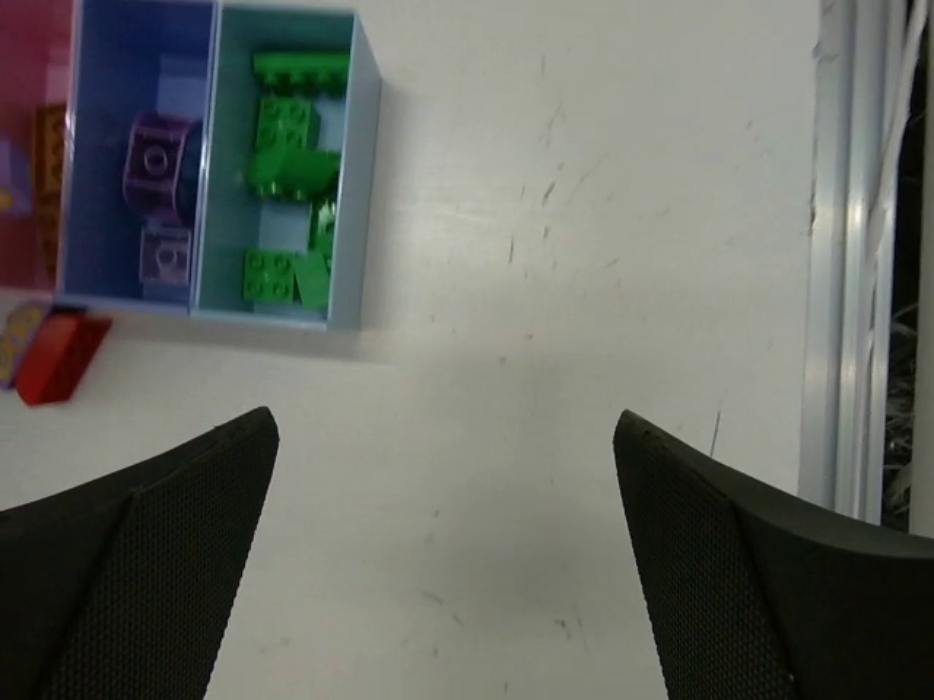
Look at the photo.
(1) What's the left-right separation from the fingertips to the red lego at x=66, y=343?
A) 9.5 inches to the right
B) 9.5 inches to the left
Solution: B) 9.5 inches to the left
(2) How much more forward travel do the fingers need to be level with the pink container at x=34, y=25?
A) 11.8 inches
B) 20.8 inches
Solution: A) 11.8 inches
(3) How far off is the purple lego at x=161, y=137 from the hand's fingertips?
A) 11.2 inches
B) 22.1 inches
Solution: A) 11.2 inches
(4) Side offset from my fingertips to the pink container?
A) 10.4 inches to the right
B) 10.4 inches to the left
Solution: B) 10.4 inches to the left
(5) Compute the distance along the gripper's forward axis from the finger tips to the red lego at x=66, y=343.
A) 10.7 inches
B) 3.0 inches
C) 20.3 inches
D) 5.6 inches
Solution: D) 5.6 inches
